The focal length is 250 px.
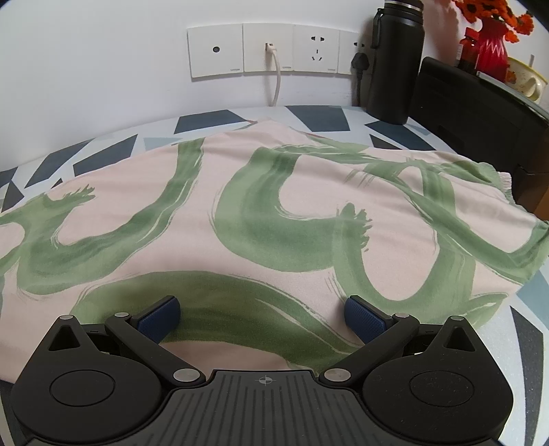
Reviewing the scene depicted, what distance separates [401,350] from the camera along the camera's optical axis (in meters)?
0.069

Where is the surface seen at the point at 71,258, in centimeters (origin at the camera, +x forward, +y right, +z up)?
(14.9, -13.7, -1.4)

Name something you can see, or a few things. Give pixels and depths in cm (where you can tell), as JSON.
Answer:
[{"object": "red vase", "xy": [491, 48]}, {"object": "black bottle", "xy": [395, 62], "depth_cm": 30.1}, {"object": "wall sockets", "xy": [268, 50], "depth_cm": 33.0}, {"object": "patterned worktop", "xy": [213, 120], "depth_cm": 36.1}]

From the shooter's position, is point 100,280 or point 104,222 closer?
point 100,280

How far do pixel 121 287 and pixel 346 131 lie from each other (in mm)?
344

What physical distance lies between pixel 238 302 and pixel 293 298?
0.030m

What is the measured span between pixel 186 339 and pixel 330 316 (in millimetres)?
77

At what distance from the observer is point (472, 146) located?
0.304 meters

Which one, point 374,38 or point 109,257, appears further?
point 374,38

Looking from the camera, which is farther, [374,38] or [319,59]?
[319,59]

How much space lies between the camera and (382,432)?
0.118 ft

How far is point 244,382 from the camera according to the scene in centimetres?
5.5

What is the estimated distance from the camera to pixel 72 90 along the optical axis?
28.5 centimetres

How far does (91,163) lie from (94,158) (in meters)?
0.015

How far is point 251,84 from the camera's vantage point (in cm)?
37.5

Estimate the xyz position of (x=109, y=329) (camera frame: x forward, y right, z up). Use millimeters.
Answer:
(75, -53, -32)

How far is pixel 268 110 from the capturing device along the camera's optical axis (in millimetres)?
385

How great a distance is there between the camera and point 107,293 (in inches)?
5.28
